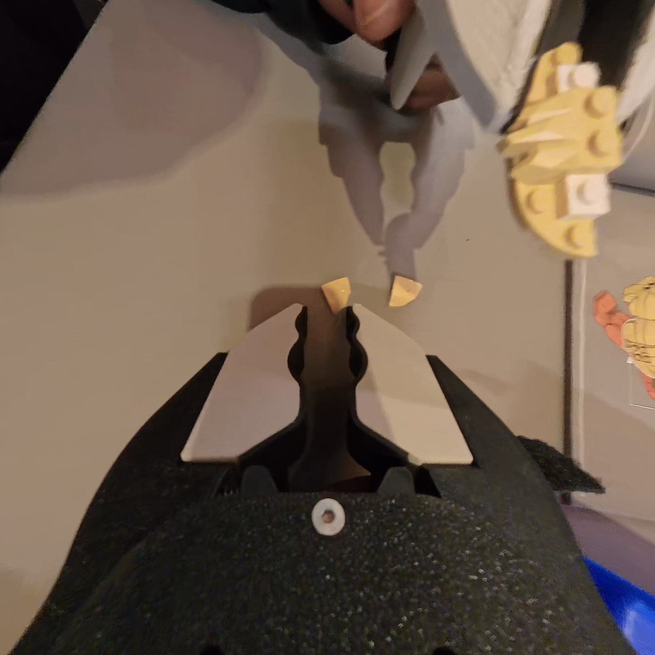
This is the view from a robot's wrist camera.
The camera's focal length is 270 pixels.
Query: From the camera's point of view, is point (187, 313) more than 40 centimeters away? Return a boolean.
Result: false
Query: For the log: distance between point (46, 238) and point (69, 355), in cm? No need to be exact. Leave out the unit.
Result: 7
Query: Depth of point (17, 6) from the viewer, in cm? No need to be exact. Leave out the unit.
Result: 15
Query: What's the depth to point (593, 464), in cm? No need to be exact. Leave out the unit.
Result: 14
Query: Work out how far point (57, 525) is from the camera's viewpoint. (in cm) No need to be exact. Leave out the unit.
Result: 12
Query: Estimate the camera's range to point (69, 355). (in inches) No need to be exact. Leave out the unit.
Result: 5
